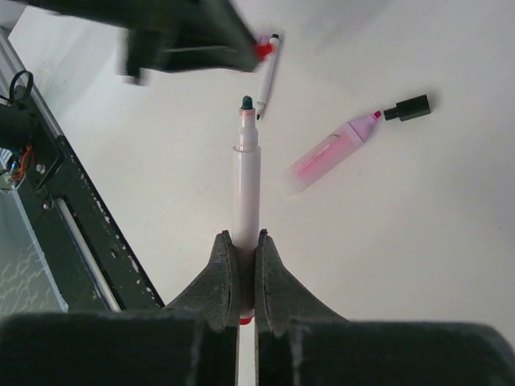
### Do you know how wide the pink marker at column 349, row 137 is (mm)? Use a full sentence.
The pink marker at column 349, row 137 is roughly 24 mm across.

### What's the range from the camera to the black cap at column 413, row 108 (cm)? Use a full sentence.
The depth of the black cap at column 413, row 108 is 28.0 cm.

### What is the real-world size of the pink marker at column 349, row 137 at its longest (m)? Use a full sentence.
From one end to the other, the pink marker at column 349, row 137 is roughly 0.100 m.

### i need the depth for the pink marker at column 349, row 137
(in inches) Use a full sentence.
The pink marker at column 349, row 137 sits 11.9 in from the camera.

